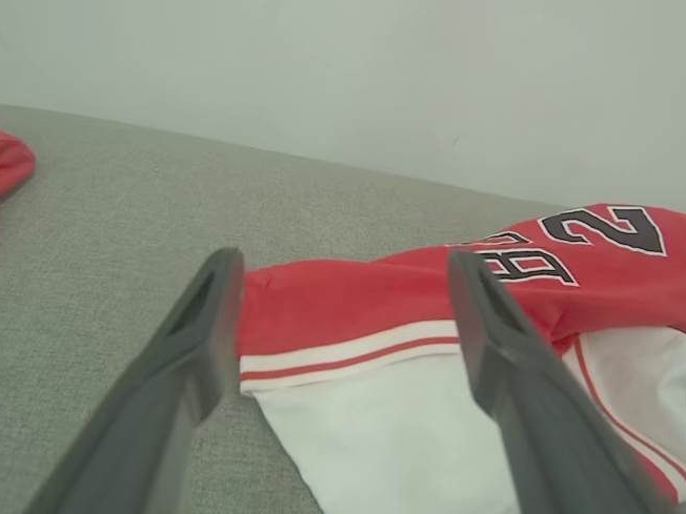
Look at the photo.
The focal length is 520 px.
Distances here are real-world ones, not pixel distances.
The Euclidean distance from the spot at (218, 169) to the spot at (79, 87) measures 348 millimetres.
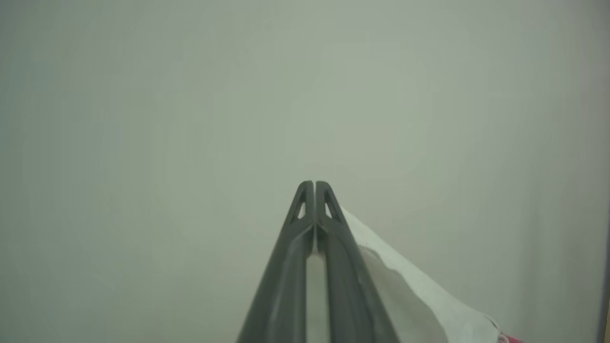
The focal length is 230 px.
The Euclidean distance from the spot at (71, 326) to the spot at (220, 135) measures 310 millimetres.
